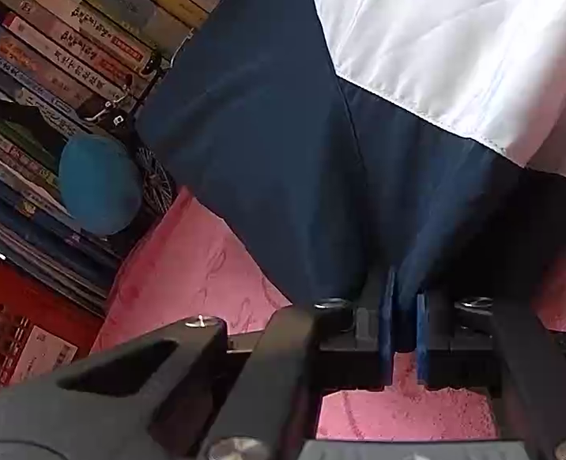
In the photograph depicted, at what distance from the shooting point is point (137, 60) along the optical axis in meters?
0.486

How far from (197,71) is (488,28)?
0.169 metres

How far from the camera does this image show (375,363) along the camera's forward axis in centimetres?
10.7

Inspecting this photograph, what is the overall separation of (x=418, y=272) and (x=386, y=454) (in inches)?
2.77

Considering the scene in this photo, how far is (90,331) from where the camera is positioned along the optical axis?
1.584ft

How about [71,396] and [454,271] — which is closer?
[71,396]

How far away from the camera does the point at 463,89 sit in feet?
0.479

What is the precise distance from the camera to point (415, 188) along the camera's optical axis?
0.148 meters

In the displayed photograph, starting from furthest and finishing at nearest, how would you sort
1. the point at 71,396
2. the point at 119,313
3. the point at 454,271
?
the point at 119,313 → the point at 454,271 → the point at 71,396

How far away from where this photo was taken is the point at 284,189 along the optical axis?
190 millimetres

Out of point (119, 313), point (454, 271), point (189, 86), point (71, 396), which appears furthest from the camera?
point (119, 313)

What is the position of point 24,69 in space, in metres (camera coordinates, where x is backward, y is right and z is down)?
(-0.458, -0.227, -0.125)

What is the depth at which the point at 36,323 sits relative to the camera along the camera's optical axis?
0.470 metres

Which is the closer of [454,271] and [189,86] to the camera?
[454,271]

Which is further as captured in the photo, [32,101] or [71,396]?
[32,101]

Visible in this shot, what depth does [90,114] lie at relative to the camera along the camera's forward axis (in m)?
0.483

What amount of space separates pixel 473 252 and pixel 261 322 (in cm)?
13.7

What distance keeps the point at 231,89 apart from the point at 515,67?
14.3 centimetres

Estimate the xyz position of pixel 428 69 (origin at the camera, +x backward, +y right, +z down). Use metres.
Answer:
(-0.159, 0.041, -0.045)

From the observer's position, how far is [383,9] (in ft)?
0.611

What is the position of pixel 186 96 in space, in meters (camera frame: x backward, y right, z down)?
(-0.279, -0.048, -0.063)

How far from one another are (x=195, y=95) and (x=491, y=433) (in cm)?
20.1

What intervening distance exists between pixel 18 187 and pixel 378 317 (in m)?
0.411
